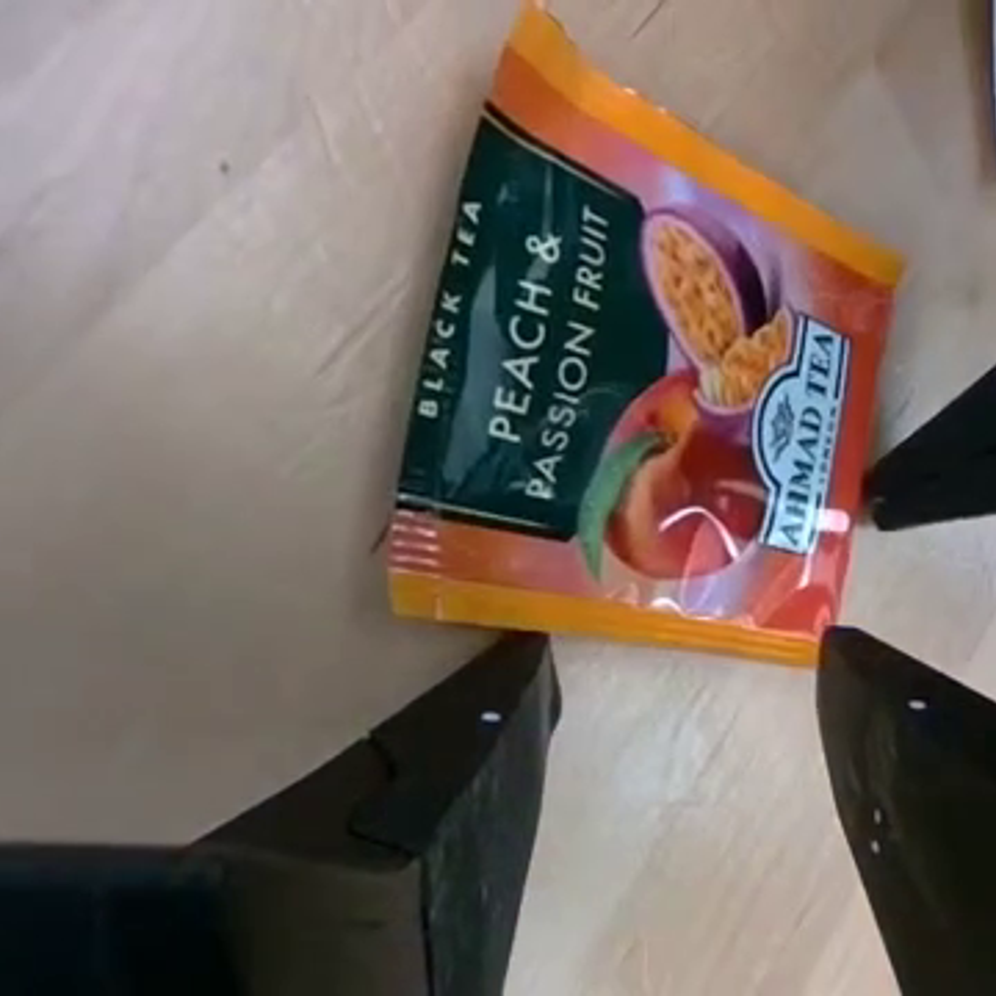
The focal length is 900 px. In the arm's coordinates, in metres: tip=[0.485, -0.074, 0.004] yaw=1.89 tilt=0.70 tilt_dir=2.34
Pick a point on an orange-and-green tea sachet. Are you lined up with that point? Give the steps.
Orange-and-green tea sachet: at (632, 388)
Going straight down, the gripper lands at: (626, 655)
Gap right in the image ≈ 0.000 m
Gap up in the image ≈ 0.034 m
Image right, in the arm's axes = (cos(yaw), sin(yaw)) = (cos(1.89), sin(1.89)) = (-0.314, 0.949)
Image up, in the arm's axes = (-sin(yaw), cos(yaw)) = (-0.949, -0.314)
Move = gap right × image right + gap up × image up = 0.000 × (-0.314, 0.949) + 0.034 × (-0.949, -0.314) = (-0.032, -0.011) m
Target = tip + move = (0.485, -0.074) + (-0.032, -0.011) = (0.453, -0.085) m
Distance to move = √((-0.032)² + (-0.011)²) = 0.034 m
Lined up (within 0.02 m)? 0.034 ≥ 0.02, so no
